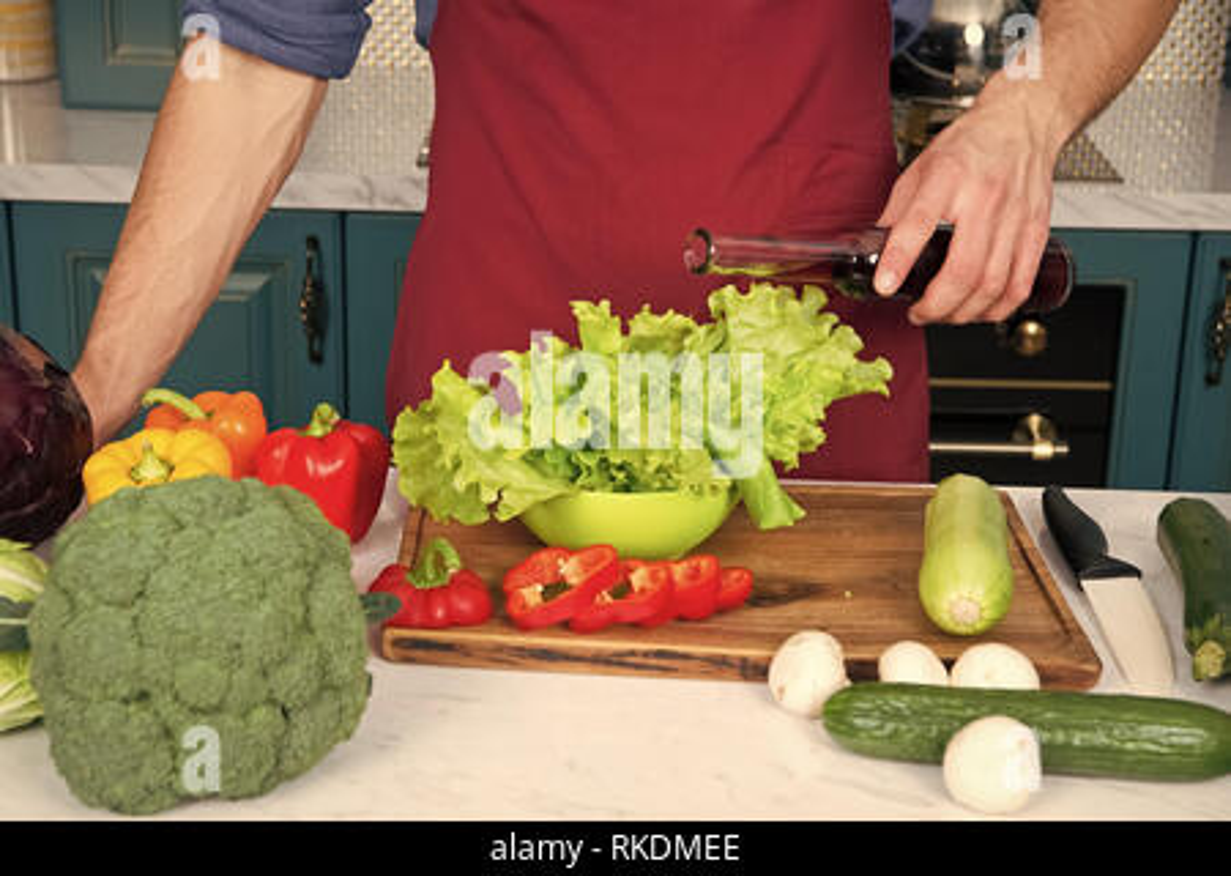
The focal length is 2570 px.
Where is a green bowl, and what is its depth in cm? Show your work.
Pixel: (630, 521)
Endpoints: (523, 521), (729, 516)
Span in the image = √((729 − 523)² + (521 − 516)²) = 206 px
True span ≈ 12.6 cm
Distance = focal length × true span / span in the image = 2570 × 12.6 / 206 = 157.2 cm
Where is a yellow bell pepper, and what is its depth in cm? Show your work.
Pixel: (154, 461)
Endpoints: (83, 474), (225, 447)
Span in the image = √((225 − 83)² + (474 − 447)²) = 145 px
True span ≈ 9.0 cm
Distance = focal length × true span / span in the image = 2570 × 9.0 / 145 = 159.5 cm
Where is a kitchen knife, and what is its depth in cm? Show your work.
Pixel: (1112, 595)
Endpoints: (1051, 488), (1166, 693)
Span in the image = √((1166 − 1051)² + (693 − 488)²) = 235 px
True span ≈ 14.3 cm
Distance = focal length × true span / span in the image = 2570 × 14.3 / 235 = 156.4 cm
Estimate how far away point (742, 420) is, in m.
1.567
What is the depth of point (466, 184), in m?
1.939
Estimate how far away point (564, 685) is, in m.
1.484
